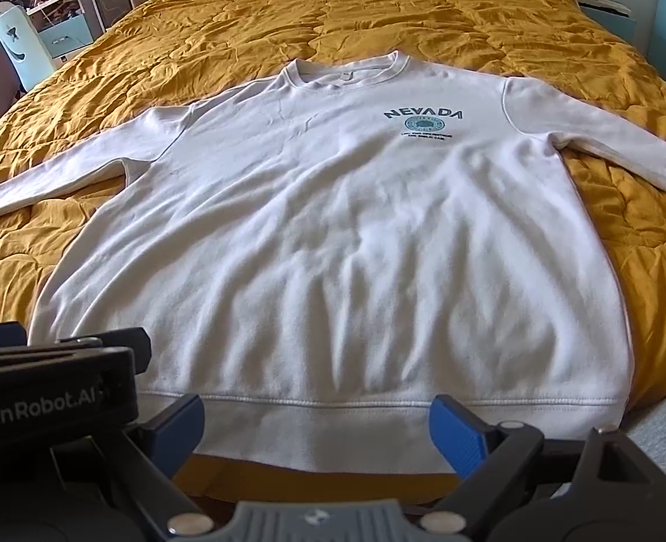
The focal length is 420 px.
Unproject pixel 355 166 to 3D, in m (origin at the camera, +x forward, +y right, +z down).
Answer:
(0.422, 0.023, -0.104)

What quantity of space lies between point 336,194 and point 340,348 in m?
0.161

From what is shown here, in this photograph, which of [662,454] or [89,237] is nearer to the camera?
[662,454]

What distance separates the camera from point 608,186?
380 mm

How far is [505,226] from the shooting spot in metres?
0.315

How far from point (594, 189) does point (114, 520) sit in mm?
438

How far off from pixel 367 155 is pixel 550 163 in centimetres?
19.4

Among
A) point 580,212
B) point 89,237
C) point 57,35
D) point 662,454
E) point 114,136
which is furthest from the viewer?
point 57,35

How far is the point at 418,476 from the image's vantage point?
10.15 inches

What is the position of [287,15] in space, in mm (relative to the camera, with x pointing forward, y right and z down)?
(995, -115, -677)

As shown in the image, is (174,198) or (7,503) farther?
(174,198)

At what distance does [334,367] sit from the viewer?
0.270 m

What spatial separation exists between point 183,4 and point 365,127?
1.276m

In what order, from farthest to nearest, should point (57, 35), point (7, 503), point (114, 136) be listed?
point (57, 35) > point (114, 136) > point (7, 503)

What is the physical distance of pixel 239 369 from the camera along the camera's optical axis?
27.5 centimetres

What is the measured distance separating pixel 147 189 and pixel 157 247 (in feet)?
0.465

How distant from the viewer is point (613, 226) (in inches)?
12.79

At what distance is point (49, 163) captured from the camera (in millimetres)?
567

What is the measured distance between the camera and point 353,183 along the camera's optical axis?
394mm

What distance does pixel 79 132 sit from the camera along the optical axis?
63.0 cm

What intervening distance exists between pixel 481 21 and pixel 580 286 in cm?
84.1

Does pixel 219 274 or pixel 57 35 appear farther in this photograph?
pixel 57 35

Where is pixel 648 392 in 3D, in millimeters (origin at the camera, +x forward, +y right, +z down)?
(238, 227, 82)
